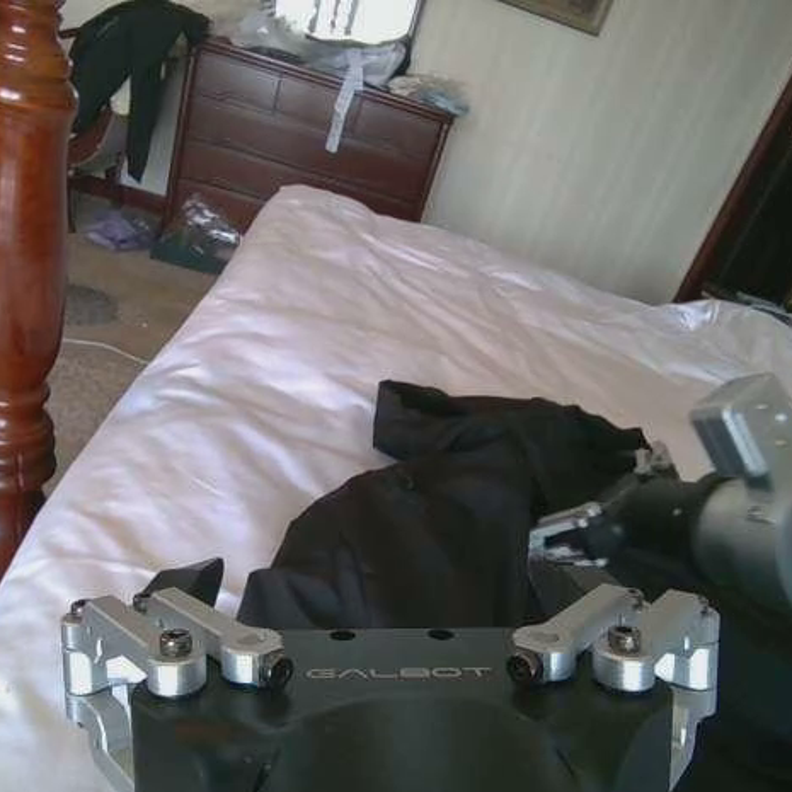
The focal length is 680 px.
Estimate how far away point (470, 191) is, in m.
3.480
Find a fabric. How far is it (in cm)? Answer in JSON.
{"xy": [246, 421], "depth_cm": 57.9}
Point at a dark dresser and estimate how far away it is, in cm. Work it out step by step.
Location: (254, 126)
Endpoints: (180, 124), (429, 186)
Size in the image = sqrt((429 - 180)^2 + (186 - 124)^2) = 257 px
Physical size: about 112.6 cm
Depth = focal length * physical size / size in the image = 680 * 112.6 / 257 = 297.9 cm
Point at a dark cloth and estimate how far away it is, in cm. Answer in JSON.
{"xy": [128, 41], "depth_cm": 246.4}
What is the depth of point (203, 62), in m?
2.805
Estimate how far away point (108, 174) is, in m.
3.333
